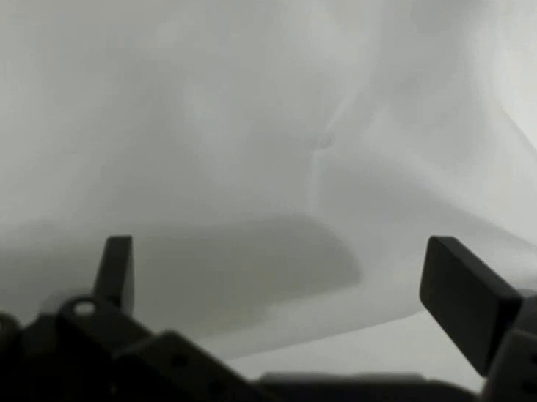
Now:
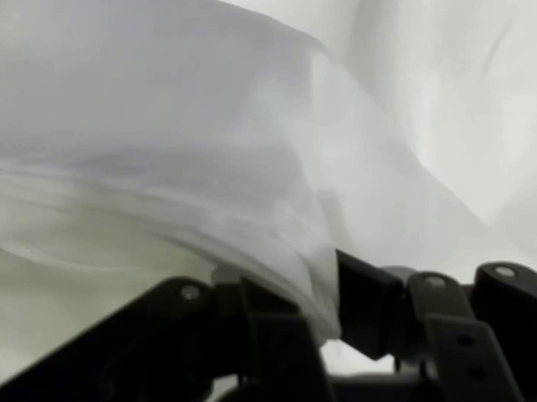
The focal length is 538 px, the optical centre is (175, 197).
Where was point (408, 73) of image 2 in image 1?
out of view
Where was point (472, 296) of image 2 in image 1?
on the gripper
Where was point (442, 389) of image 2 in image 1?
on the gripper
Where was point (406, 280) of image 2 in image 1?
on the gripper
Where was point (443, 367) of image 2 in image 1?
on the gripper
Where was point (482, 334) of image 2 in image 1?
on the gripper
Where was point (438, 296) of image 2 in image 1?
on the gripper
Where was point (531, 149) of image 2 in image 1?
out of view
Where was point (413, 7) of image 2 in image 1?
out of view
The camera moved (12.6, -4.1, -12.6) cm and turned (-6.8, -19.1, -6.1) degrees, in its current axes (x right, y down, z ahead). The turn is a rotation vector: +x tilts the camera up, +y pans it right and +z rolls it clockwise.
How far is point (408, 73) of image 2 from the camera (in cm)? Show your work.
In image 1: out of view, so can't triangulate
Estimated depth ~ 32.3 cm
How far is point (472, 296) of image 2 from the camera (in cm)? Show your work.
In image 1: it moves with the camera, so can't triangulate
Estimated depth ~ 12.2 cm
